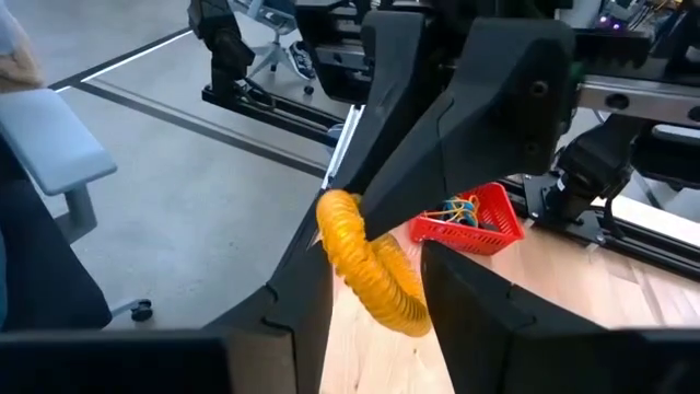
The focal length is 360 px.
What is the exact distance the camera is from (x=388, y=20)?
132 mm

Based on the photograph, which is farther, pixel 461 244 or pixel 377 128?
pixel 461 244

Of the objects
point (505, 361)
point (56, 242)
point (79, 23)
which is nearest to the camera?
point (505, 361)

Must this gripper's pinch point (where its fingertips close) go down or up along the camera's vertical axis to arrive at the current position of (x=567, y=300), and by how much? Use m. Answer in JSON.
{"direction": "down", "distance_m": 0.123}

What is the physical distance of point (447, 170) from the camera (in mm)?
117

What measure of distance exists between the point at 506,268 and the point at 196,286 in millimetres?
1095

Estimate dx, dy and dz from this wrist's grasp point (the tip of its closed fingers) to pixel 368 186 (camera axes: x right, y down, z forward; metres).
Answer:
(-0.004, -0.021, 0.007)

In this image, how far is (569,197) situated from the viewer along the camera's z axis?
21.75 inches

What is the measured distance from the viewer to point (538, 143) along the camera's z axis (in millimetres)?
126

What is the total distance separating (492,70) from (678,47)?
5.6 centimetres

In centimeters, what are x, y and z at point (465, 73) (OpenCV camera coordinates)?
(3.7, -3.9, 11.4)

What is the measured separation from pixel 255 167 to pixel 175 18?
1.97 m

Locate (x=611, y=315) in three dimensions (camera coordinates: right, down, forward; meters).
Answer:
(0.356, 0.162, 0.476)

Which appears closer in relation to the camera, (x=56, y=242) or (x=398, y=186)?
(x=398, y=186)

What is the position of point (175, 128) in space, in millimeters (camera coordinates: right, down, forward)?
(-908, -352, 1859)

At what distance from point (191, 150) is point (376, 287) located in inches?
72.91

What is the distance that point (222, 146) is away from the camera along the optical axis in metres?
1.84

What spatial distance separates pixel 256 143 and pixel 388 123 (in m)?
1.88

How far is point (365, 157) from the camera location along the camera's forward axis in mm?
114

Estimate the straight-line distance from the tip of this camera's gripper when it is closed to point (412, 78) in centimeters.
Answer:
6.3

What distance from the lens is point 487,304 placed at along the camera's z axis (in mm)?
67

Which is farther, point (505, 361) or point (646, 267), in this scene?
point (646, 267)

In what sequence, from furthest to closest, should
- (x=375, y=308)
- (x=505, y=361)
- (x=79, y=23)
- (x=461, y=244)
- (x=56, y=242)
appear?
(x=79, y=23), (x=56, y=242), (x=461, y=244), (x=375, y=308), (x=505, y=361)

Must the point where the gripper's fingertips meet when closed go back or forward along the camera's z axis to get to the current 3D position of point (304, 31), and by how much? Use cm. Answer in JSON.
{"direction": "forward", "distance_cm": 7.2}

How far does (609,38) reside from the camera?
0.365ft

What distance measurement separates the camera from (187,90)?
2.15m

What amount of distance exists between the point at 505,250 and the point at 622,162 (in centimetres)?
19.0
